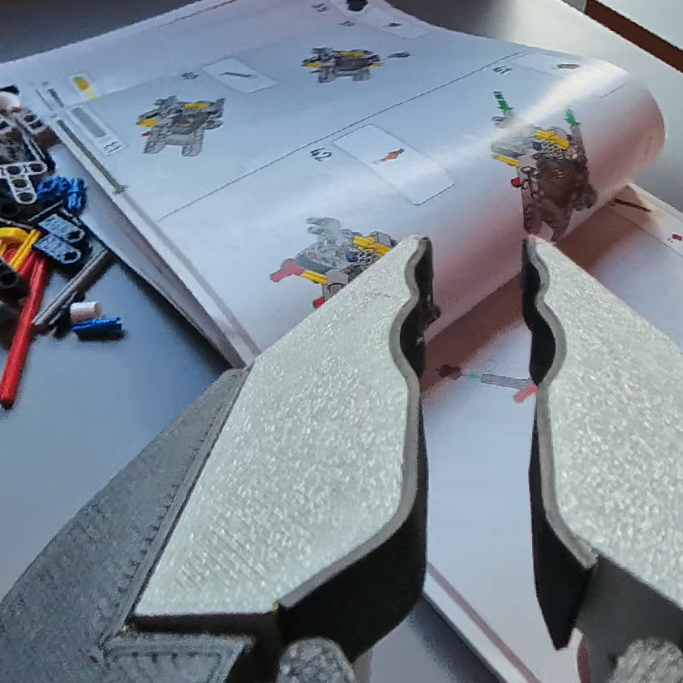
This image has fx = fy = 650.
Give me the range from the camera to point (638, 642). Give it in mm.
64
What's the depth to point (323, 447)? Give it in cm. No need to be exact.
9
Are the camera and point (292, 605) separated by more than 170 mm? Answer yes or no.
no
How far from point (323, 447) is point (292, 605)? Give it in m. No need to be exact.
0.02
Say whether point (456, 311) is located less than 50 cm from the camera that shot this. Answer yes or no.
yes
